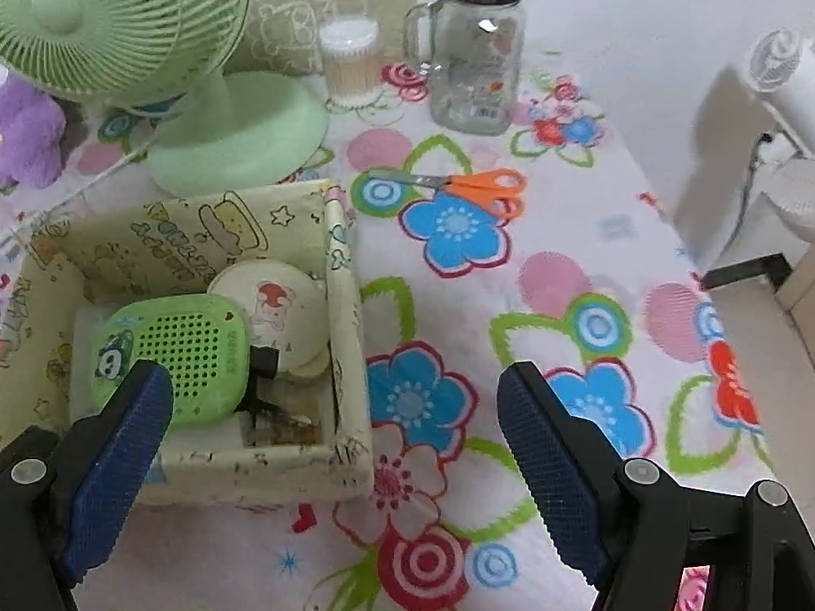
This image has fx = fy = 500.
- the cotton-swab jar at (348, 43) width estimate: 5.5 cm
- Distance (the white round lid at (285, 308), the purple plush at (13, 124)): 35.5 cm
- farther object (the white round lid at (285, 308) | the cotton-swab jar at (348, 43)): The cotton-swab jar
